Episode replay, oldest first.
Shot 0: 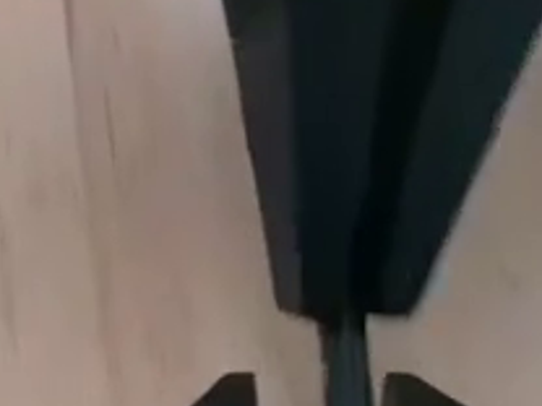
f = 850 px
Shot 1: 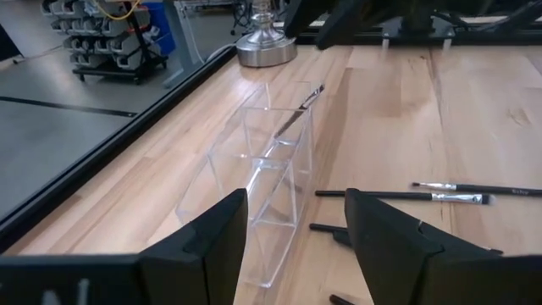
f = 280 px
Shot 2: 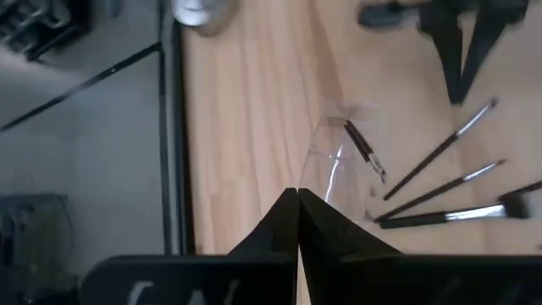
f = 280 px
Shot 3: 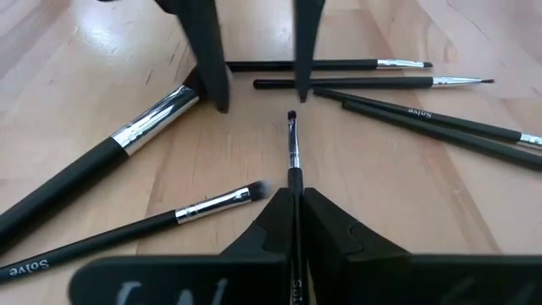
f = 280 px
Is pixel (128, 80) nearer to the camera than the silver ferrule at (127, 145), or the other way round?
Closer: the silver ferrule at (127, 145)
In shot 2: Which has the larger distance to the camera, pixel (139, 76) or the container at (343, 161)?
It would be pixel (139, 76).
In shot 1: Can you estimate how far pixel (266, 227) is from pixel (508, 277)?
I'd say 0.210 metres.
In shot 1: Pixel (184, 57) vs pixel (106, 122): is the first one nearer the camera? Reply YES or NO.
NO.
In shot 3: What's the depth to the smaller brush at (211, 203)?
I'd estimate 0.110 metres.
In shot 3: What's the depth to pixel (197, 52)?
I'd estimate 0.112 metres.
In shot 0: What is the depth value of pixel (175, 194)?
The depth is 0.137 metres.
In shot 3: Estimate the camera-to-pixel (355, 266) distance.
Depth: 0.053 metres.
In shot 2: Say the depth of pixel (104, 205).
The camera is 1.962 metres from pixel (104, 205).
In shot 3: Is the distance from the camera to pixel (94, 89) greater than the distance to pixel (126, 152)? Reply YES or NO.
YES.
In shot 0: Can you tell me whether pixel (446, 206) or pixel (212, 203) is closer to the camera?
Pretty sure it's pixel (446, 206).
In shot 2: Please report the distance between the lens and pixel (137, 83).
The camera is 1.911 metres from pixel (137, 83).
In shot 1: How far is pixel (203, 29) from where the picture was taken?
I'd estimate 3.762 metres.
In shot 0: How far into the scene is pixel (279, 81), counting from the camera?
The depth is 0.085 metres.
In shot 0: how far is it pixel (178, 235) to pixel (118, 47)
My estimate is 0.042 metres.
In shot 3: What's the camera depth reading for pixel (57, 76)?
Pixel (57, 76) sits about 0.166 metres away.
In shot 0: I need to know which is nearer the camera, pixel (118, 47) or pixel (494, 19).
Pixel (494, 19) is in front.
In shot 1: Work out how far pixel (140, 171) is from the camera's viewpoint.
About 0.324 metres.
